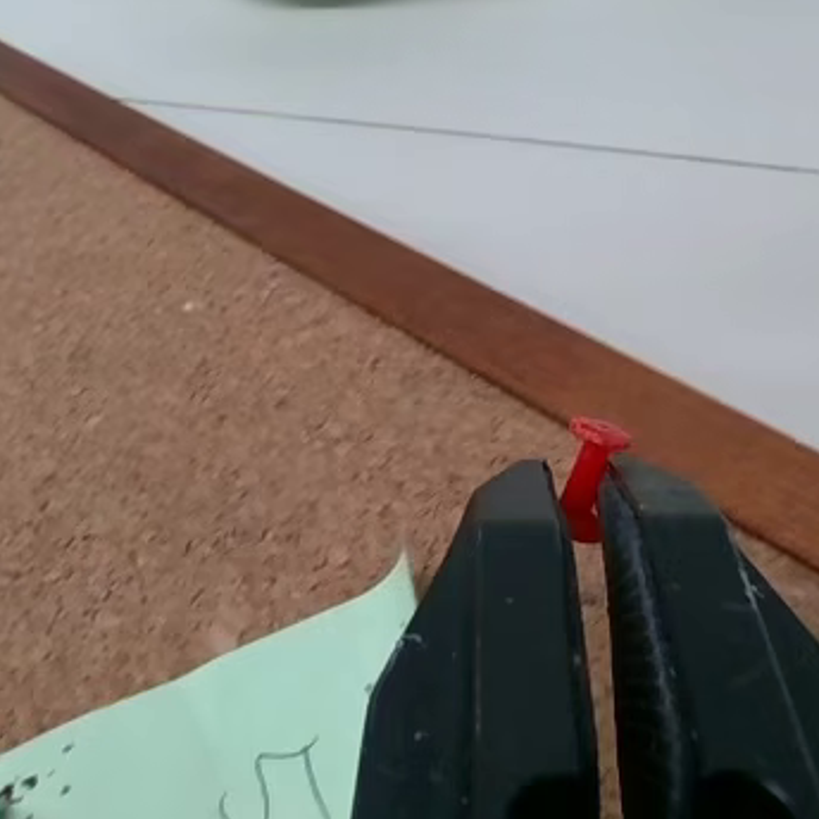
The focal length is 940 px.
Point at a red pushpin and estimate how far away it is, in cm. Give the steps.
Position in the image: (586, 474)
Opposite edges: (585, 540), (601, 422)
Apparent span = √((601 − 585)² + (540 − 422)²) = 119 px
Physical span ≈ 1.4 cm
Distance = focal length × physical span / apparent span = 940 × 1.4 / 119 = 11.1 cm
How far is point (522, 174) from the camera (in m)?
0.23
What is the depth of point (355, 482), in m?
0.15
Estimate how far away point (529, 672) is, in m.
0.07
